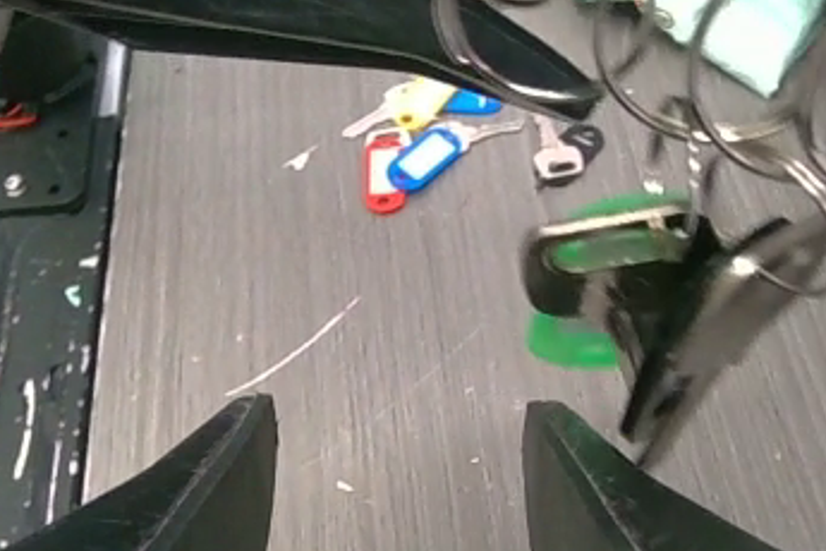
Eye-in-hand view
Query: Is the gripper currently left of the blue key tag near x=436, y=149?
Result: yes
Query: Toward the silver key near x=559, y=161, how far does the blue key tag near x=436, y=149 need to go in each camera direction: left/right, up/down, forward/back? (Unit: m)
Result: 0.064 m right / 0.007 m down / 0.006 m back
